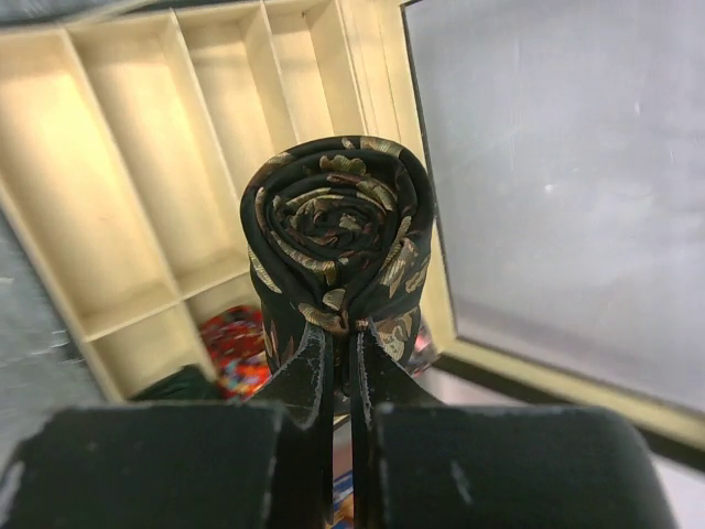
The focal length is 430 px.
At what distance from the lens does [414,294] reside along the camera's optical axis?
14.1 centimetres

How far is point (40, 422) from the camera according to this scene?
287 mm

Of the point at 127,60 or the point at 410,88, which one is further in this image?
the point at 410,88

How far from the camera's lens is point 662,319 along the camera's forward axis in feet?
0.965

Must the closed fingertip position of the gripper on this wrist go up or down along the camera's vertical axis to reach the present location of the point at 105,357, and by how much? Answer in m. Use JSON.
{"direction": "down", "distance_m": 0.043}

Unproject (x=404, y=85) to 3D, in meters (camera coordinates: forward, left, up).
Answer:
(0.335, -0.042, 0.140)

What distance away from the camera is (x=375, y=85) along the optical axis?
32.8cm

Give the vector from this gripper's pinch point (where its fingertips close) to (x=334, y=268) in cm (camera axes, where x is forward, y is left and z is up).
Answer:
(-1.4, 0.3, 2.0)

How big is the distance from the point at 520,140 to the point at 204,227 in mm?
252

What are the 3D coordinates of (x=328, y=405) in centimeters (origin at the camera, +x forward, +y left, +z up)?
(7.9, 0.4, -2.6)

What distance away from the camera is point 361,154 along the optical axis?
0.159 metres

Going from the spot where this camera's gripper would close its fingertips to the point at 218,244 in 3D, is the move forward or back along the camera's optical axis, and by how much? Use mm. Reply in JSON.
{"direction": "forward", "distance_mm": 182}

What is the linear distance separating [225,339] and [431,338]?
18.9 cm

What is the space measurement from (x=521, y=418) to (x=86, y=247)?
0.309 metres

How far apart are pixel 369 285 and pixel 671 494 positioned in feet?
1.222

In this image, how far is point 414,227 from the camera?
0.443 feet

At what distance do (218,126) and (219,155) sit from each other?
5.1 centimetres

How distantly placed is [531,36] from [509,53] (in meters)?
0.020

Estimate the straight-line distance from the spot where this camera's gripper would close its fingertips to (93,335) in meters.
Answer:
0.184

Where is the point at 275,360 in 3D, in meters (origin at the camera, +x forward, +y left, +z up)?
(0.168, 0.029, -0.037)

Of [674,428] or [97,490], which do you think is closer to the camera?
[97,490]

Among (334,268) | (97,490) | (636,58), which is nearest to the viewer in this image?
(97,490)

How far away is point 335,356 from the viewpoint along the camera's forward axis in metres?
0.107

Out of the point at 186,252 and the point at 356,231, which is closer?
the point at 356,231

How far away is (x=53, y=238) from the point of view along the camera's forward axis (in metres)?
0.268

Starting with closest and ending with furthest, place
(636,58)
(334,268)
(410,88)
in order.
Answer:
(334,268), (636,58), (410,88)

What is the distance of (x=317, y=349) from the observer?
0.356 feet
